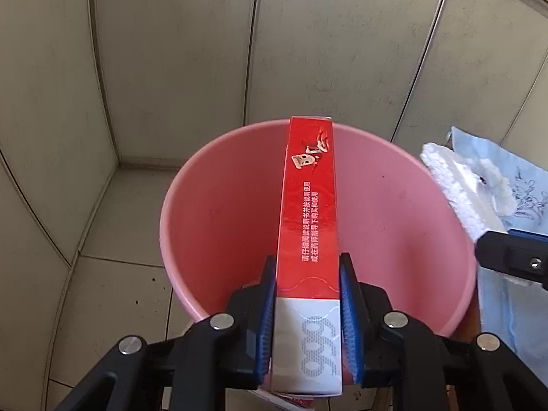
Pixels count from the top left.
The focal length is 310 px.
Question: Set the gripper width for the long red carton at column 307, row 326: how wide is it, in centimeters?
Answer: Approximately 2.3 cm.

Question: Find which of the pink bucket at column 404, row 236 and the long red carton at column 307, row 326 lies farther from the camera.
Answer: The pink bucket is more distant.

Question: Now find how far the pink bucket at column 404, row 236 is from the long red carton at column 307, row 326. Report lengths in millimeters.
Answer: That's roughly 205 mm.

